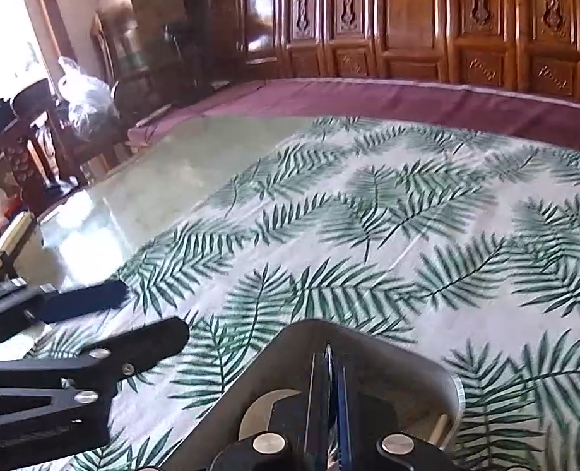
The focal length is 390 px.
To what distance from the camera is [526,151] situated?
0.430 metres

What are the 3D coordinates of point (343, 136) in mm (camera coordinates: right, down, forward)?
(81, -155, 588)

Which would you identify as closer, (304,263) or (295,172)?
(304,263)

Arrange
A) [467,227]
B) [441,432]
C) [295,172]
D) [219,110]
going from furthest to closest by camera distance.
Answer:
[219,110] > [295,172] > [467,227] > [441,432]

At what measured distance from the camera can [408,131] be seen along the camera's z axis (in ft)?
1.809

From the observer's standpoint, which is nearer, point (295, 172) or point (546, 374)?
point (546, 374)

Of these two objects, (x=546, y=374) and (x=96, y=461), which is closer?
(x=546, y=374)

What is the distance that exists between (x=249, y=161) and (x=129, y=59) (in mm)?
1476

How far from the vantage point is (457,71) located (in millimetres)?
1036

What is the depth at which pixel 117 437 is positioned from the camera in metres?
0.256

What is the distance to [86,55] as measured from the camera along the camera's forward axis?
5.656ft

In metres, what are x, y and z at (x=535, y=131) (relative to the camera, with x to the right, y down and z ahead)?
(0.520, -0.239, 0.698)

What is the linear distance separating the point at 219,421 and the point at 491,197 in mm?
339

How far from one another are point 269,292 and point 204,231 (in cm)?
15.6

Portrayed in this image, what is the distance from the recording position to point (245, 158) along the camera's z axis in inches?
24.13

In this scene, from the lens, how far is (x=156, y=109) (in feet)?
5.295

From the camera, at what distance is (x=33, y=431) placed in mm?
91

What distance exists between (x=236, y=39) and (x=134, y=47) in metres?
0.498

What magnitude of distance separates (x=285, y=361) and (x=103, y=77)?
1.964m

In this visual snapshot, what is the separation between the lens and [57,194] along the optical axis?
114.4 cm

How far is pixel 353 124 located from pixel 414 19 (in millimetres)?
735

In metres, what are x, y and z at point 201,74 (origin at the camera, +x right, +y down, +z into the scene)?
(-0.426, -0.760, 1.693)

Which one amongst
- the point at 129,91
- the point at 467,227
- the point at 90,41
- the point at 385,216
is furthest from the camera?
the point at 90,41
